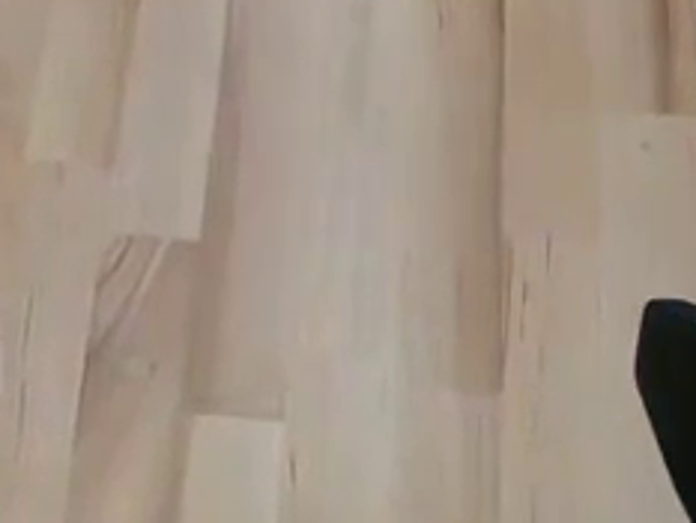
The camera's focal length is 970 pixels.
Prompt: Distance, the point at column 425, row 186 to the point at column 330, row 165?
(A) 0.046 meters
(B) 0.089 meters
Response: (A) 0.046 meters

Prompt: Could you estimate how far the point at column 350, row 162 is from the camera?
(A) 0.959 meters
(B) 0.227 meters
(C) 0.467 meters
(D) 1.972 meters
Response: (C) 0.467 meters

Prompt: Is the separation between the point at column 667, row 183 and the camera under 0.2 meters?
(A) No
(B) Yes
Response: (A) No

